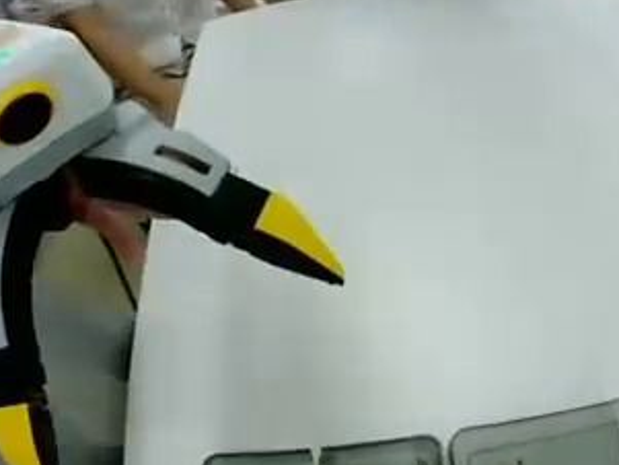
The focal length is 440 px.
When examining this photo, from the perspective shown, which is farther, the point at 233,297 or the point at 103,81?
the point at 233,297

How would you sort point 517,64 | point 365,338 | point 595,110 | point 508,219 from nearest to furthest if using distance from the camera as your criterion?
point 365,338
point 508,219
point 595,110
point 517,64

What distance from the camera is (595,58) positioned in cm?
40.3

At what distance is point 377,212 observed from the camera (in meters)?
0.312

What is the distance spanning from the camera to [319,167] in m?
0.353

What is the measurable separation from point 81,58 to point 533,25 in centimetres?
53.0

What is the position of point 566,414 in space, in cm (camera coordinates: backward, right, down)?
(-17.3, 12.8, 8.3)

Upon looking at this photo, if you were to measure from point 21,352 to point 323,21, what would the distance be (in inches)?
20.61

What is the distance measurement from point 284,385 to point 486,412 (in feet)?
0.392

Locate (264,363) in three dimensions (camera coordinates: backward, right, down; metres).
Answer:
(-0.258, -0.028, 0.080)

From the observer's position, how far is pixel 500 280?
10.22 inches

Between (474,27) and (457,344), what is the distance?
40.8 centimetres

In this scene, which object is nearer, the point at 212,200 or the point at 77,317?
the point at 212,200

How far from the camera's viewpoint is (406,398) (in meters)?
0.227

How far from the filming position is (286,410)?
0.236 metres

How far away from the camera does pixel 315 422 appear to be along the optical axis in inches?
8.98

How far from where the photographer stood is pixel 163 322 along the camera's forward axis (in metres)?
0.293

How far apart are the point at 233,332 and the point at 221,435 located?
0.069 m

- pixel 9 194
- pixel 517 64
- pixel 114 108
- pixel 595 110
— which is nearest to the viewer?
pixel 9 194

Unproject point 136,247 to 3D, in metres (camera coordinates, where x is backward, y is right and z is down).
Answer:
(-0.229, -0.096, 0.006)

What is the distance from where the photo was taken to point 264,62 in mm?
486

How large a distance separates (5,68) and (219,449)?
0.734 feet

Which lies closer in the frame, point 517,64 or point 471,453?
point 471,453
